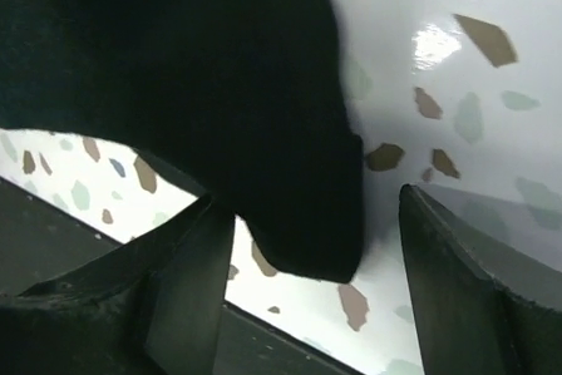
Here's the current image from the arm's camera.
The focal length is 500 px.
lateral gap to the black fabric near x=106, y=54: Left by 4.8 centimeters
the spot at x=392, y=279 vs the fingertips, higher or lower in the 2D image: Lower
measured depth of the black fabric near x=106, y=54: 11.2 centimeters
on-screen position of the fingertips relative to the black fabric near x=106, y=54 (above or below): Below
